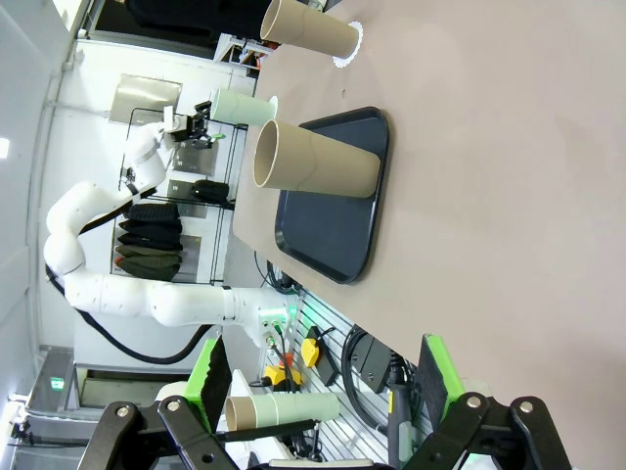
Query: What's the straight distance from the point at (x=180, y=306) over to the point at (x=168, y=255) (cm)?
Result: 324.1 cm
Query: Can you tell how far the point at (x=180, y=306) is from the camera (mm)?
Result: 865 mm
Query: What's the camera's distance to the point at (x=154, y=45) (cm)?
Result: 349.6 cm
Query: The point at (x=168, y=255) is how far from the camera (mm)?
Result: 3823 mm
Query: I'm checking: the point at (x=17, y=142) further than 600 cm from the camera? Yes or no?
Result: no
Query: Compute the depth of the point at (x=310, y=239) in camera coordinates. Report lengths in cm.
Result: 64.3 cm
